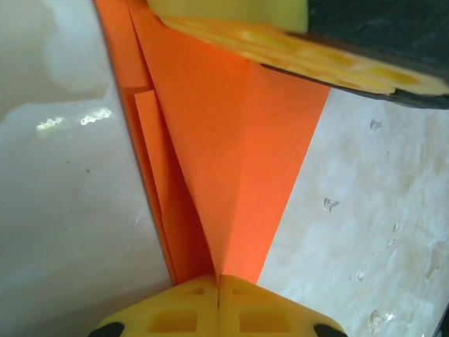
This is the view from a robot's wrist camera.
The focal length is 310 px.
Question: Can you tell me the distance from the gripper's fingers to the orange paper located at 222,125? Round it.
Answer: 2 inches, roughly.

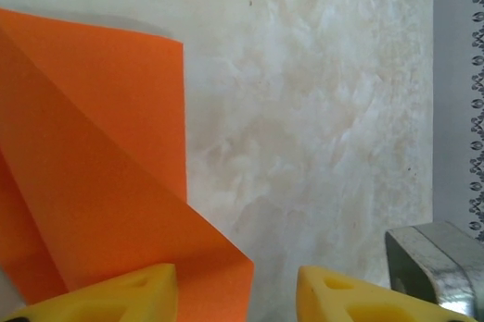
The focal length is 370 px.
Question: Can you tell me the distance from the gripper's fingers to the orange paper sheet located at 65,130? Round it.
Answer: 2 inches, roughly.

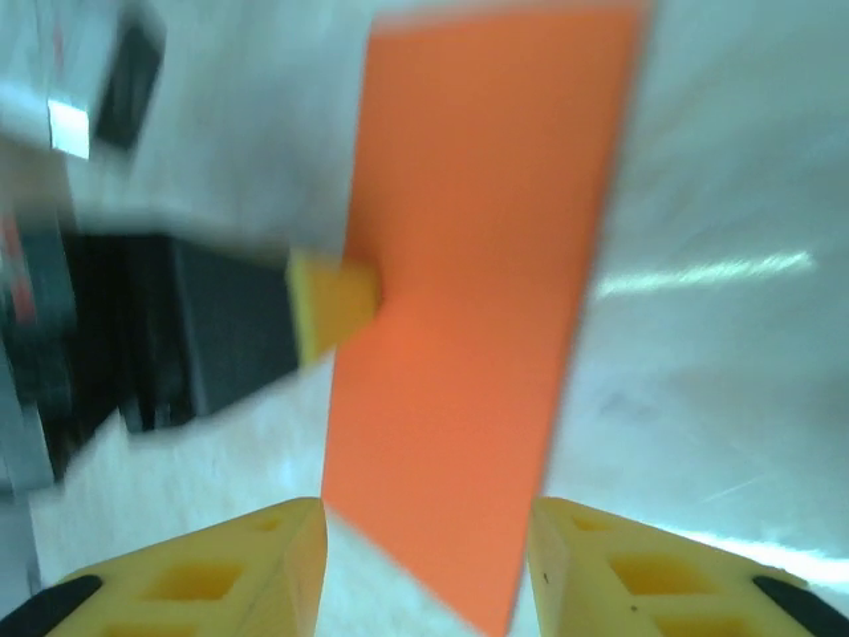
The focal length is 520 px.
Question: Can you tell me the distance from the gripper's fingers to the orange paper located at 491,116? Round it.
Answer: 4 inches, roughly.

